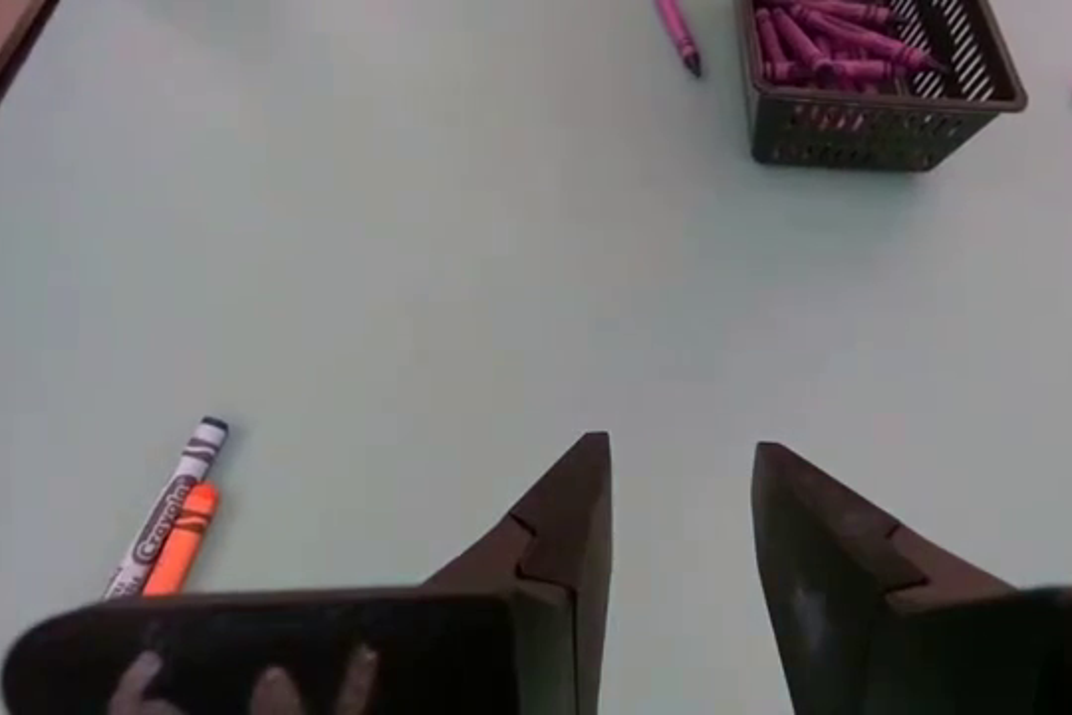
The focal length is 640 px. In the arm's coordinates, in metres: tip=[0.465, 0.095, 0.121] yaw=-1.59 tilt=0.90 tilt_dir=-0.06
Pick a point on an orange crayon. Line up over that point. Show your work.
Orange crayon: pixel (179, 545)
Spot straight below the gripper: (645, 604)
Error right in the picture ≈ -0.147 m
Error up in the picture ≈ 0.013 m
Picture right, in the arm's axes = (cos(yaw), sin(yaw)) = (cos(-1.59), sin(-1.59)) = (-0.019, -1.000)
Picture up, in the arm's axes = (-sin(yaw), cos(yaw)) = (1.000, -0.019)
Move = error right · picture right + error up · picture up = -0.147 · (-0.019, -1.000) + 0.013 · (1.000, -0.019) = (0.016, 0.147) m
New position = tip + move = (0.465, 0.095) + (0.016, 0.147) = (0.481, 0.242) m
Length of the move = √(0.016² + 0.147²) = 0.148 m
Lined up before the move (within 0.02 m)? 0.148 ≥ 0.02, so no
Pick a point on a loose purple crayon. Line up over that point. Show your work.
Loose purple crayon: pixel (675, 32)
Spot straight below the gripper: (645, 604)
Error right in the picture ≈ 0.017 m
Error up in the picture ≈ 0.276 m
Picture right, in the arm's axes = (cos(yaw), sin(yaw)) = (cos(-1.59), sin(-1.59)) = (-0.019, -1.000)
Picture up, in the arm's axes = (-sin(yaw), cos(yaw)) = (1.000, -0.019)
Move = error right · picture right + error up · picture up = 0.017 · (-0.019, -1.000) + 0.276 · (1.000, -0.019) = (0.276, -0.022) m
New position = tip + move = (0.465, 0.095) + (0.276, -0.022) = (0.741, 0.073) m
Length of the move = √(0.276² + (-0.022)²) = 0.277 m
Lined up before the move (within 0.02 m)? 0.277 ≥ 0.02, so no
